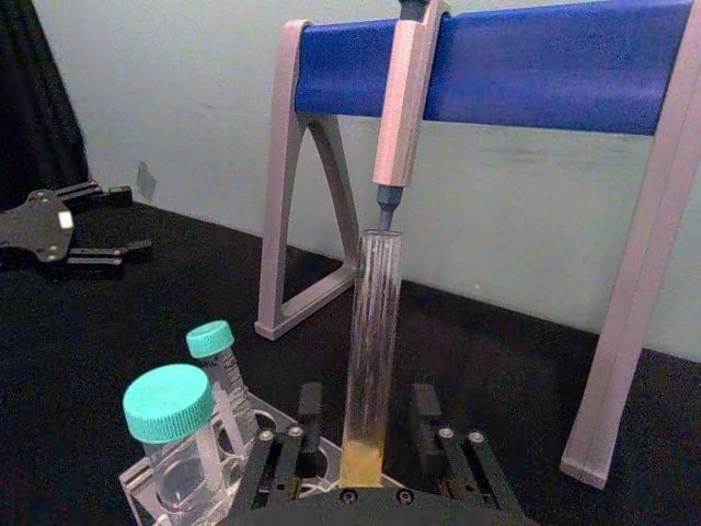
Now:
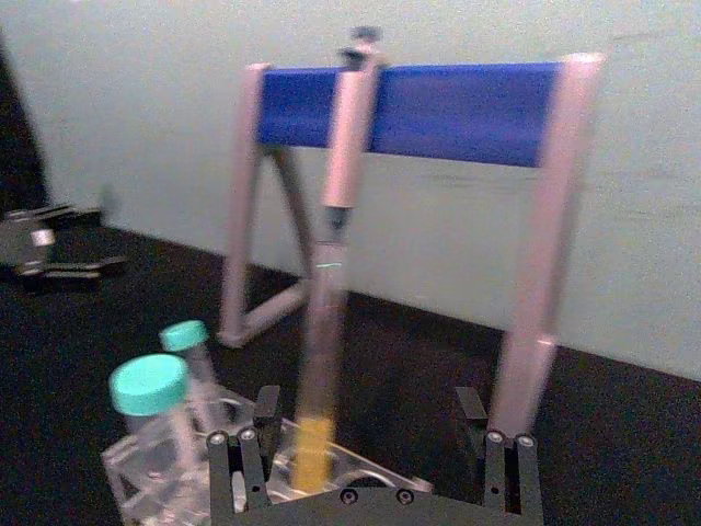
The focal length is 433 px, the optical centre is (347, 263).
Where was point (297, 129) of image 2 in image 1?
[340, 96]
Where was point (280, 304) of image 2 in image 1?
[322, 291]
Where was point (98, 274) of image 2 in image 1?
[122, 260]
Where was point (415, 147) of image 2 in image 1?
[484, 112]
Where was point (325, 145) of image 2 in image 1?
[374, 112]
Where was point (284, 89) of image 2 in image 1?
[324, 48]
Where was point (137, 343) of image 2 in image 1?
[165, 335]
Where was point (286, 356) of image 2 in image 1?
[326, 350]
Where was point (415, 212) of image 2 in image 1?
[472, 190]
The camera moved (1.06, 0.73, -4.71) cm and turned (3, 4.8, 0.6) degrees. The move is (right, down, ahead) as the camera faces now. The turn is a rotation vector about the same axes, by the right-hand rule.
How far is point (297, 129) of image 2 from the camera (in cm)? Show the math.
In image 1: (340, 96)
Lens distortion: small
With the camera's turn undone = (340, 96) rotated by (-3, -4.8, -0.6) degrees = (302, 121)
Disparity in y = 121 - 129 = -8 px, too small to triangulate
Depth by eye ≈ 38.6 cm
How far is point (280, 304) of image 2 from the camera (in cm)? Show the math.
In image 1: (322, 291)
Lens distortion: small
With the camera's turn undone = (322, 291) rotated by (-3, -4.8, -0.6) degrees = (286, 315)
Disparity in y = 315 - 304 = 11 px
Pixels from centre = 315 - 263 = 52 px
Depth = (focal length × move down - pixels from centre × move ahead) / disparity = (433 × 0.73 - 52 × (-4.71)) / 11 = (316.09 - (-244.92)) / 11 = 561.01 / 11 = 51.0 cm
